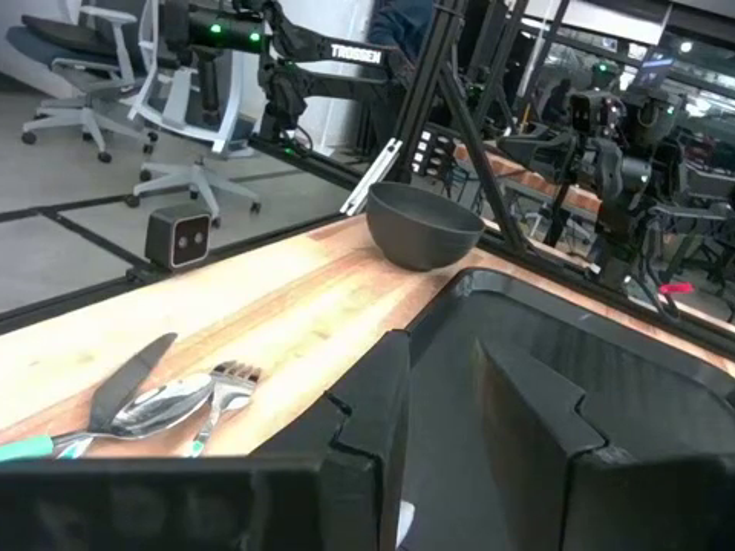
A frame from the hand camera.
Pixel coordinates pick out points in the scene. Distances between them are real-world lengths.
distance from the point at (x=196, y=334) to the point at (x=28, y=244)	208.1 centimeters
the point at (x=28, y=244) distance from viewpoint	206.6 centimeters
depth of the point at (x=284, y=132)	90.8 centimeters
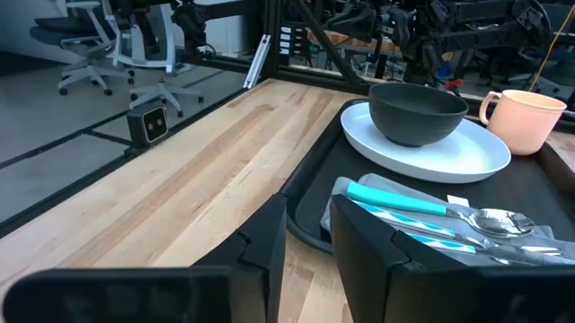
distance from the point at (x=313, y=270) to the point at (x=459, y=42)	61.0 centimeters
the point at (x=340, y=130) distance from viewpoint	50.4 centimeters
depth of the point at (x=443, y=130)	41.7 centimeters
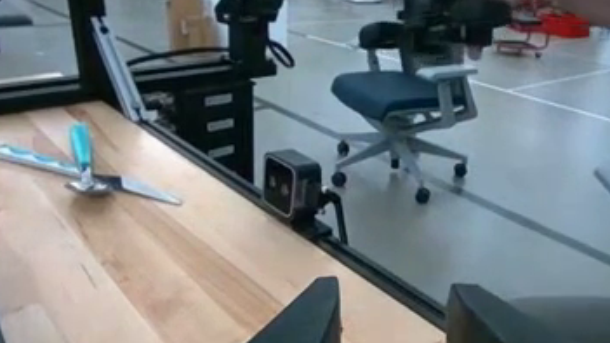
distance from the point at (x=390, y=202) to the point at (x=310, y=235)	160.6 centimeters
the point at (x=310, y=235) distance from viewpoint	45.6 centimeters
depth of the point at (x=164, y=317)	36.5 centimeters
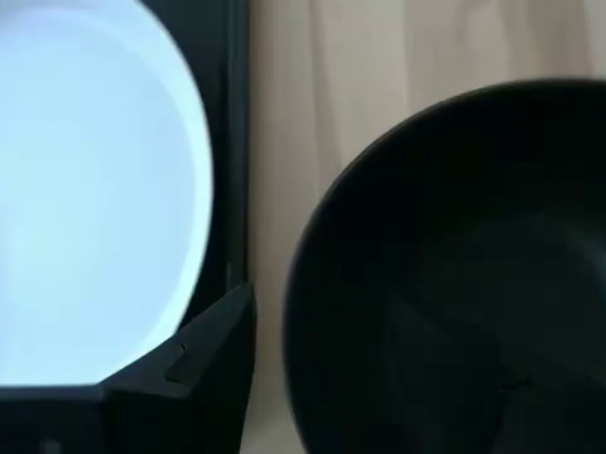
distance from the point at (x=455, y=284) to the point at (x=351, y=68)	13.9 centimeters
the point at (x=30, y=130) distance from viewpoint	23.8 centimeters
depth of the point at (x=241, y=238)	22.3 centimeters
